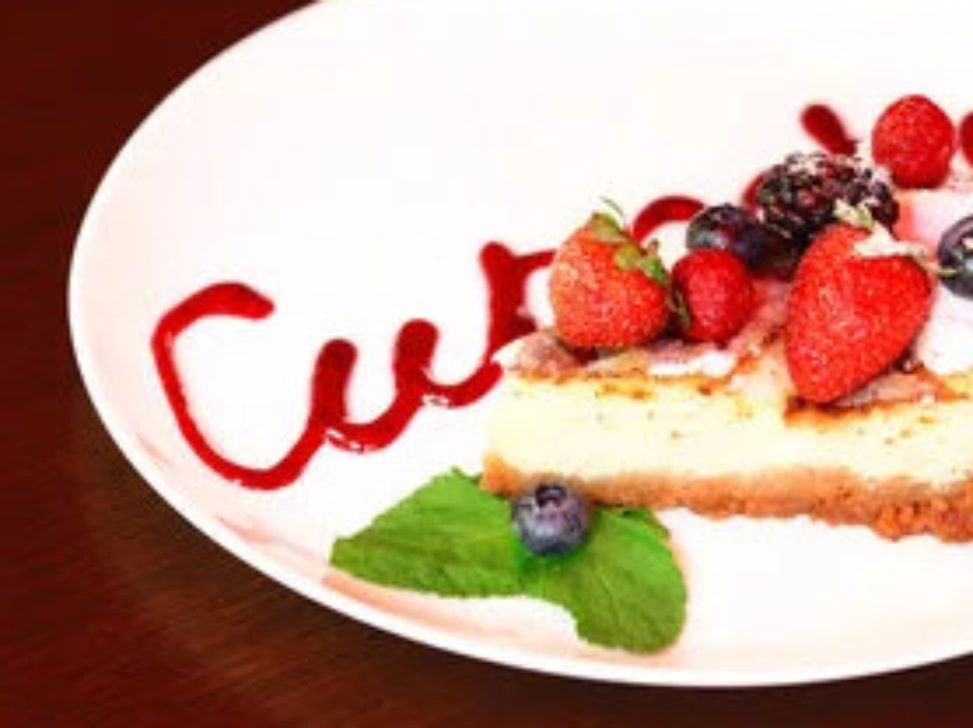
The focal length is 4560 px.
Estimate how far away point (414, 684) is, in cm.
92.1
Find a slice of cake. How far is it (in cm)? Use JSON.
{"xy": [792, 365], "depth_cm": 95.7}
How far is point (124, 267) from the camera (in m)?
1.01
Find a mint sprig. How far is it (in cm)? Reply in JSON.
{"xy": [502, 565], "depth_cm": 93.8}
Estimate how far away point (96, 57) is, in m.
1.11
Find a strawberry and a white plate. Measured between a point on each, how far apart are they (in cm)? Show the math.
Strawberry: at (852, 313), depth ≈ 94.6 cm
White plate: at (638, 120), depth ≈ 107.8 cm
Offset across the image ≈ 5.9 cm
Depth offset = 107.8 - 94.6 = 13.2 cm
Total distance = sqrt(offset across the image^2 + depth offset^2) = sqrt(5.9^2 + 13.2^2) = 14.5 cm
